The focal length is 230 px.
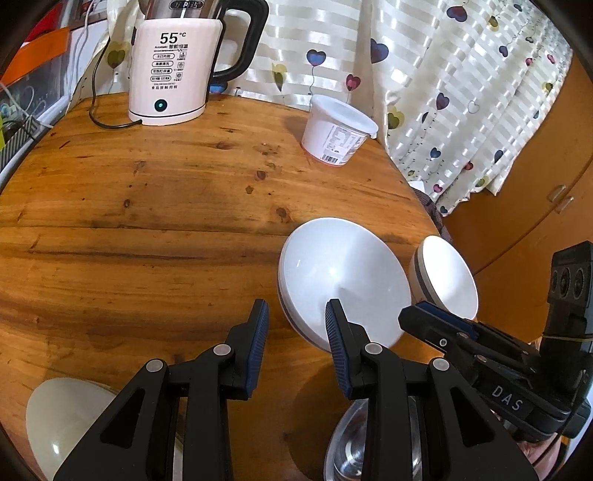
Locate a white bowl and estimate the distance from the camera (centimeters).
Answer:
(345, 270), 17.9 centimeters

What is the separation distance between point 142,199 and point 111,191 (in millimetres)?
46

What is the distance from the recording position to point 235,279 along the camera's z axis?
192mm

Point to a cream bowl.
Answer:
[63,418]

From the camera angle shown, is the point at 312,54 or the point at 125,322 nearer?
the point at 125,322

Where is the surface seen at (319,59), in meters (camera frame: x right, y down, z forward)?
(0.060, -0.451, 0.403)

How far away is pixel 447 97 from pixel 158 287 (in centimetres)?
90.6

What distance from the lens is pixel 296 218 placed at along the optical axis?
10.22 inches

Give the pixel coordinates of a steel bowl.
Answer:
[348,444]

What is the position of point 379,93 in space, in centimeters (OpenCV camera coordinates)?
(19.9, -36.6, 41.8)

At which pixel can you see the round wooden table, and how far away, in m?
[148,222], 0.188 m

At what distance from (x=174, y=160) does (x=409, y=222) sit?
0.37m

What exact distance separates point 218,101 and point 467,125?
2.692 ft

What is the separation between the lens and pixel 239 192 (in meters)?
0.25

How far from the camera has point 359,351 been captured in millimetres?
77

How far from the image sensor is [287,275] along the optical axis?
141 mm

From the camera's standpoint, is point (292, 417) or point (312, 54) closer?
point (292, 417)

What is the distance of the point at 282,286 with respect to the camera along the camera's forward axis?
5.34 inches

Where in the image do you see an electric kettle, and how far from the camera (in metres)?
[171,74], 0.214 metres

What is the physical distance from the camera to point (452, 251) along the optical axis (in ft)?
0.81

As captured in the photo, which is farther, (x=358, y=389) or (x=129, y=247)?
(x=129, y=247)

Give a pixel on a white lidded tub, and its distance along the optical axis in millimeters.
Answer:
[337,130], 297 millimeters

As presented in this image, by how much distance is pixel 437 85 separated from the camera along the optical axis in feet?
1.30
